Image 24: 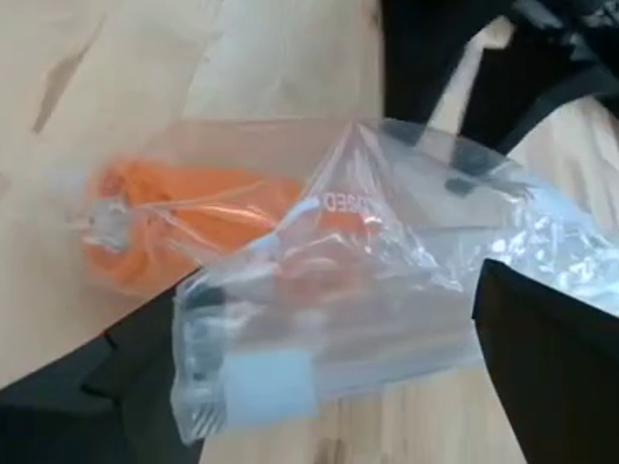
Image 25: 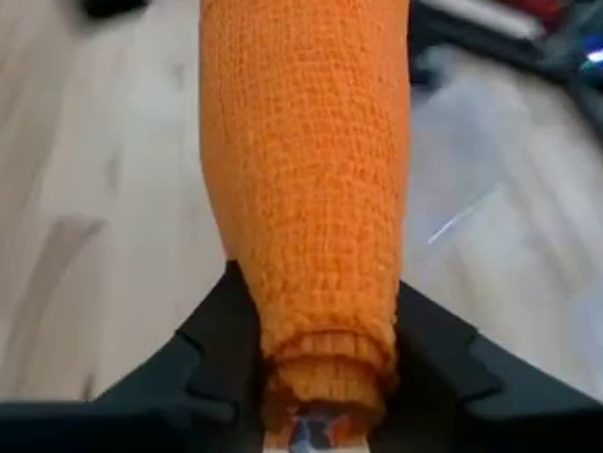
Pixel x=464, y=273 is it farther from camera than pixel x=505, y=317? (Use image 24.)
Yes

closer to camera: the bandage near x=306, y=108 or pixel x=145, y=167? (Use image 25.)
The bandage near x=306, y=108

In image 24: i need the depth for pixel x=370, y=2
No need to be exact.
370mm

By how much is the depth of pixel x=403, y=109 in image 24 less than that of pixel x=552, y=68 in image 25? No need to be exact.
599mm

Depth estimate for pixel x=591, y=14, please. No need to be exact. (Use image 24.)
210mm

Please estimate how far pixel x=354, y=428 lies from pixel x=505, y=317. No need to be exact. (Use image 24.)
146mm

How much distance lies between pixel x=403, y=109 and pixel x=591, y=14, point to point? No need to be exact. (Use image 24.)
86mm

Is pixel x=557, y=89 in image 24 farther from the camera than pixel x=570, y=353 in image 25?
No

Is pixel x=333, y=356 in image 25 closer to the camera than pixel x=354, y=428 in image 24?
Yes

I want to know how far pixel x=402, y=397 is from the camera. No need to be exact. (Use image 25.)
80mm

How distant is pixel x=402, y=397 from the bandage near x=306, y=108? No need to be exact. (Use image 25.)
47mm

